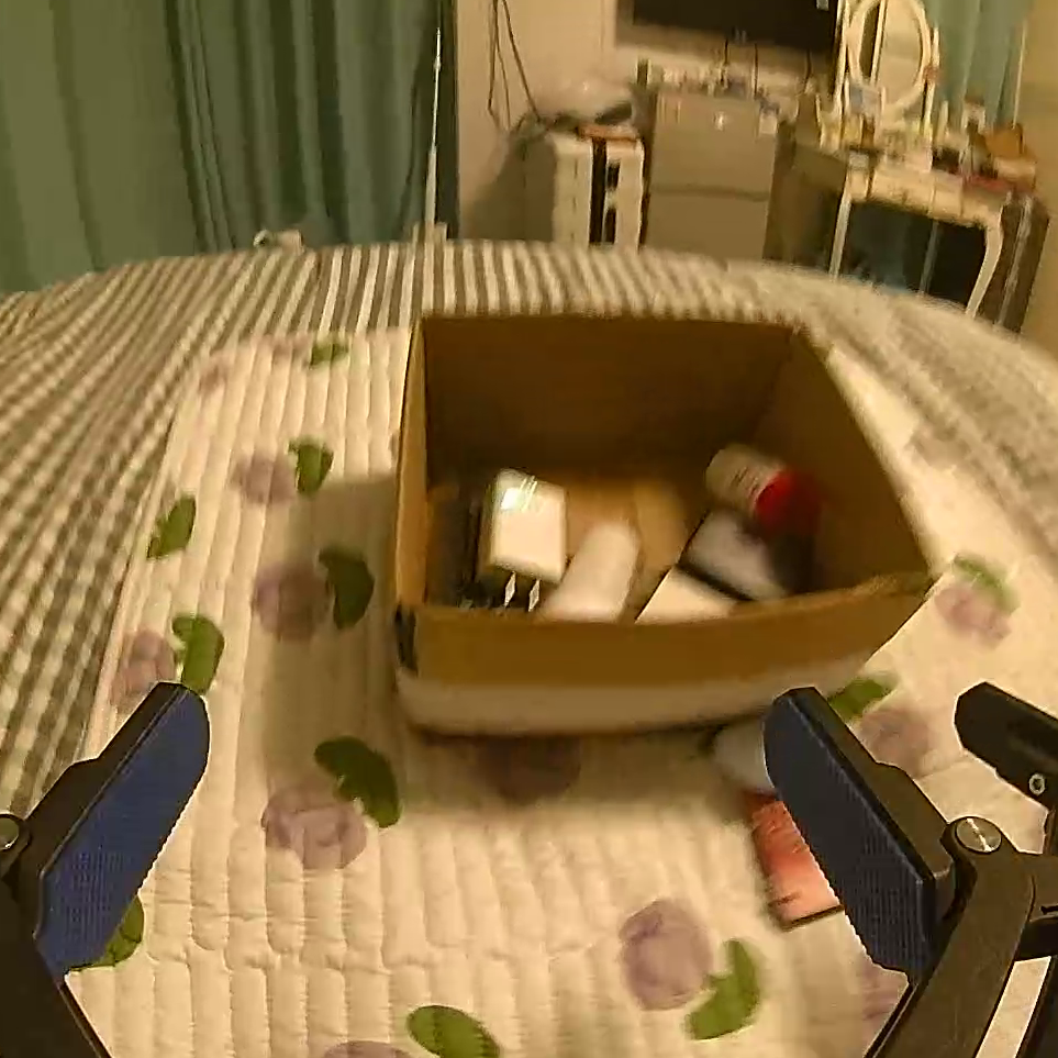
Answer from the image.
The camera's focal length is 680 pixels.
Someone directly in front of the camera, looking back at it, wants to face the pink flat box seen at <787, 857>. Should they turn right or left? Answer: Left
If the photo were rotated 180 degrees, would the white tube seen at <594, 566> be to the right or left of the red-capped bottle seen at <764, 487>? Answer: Right
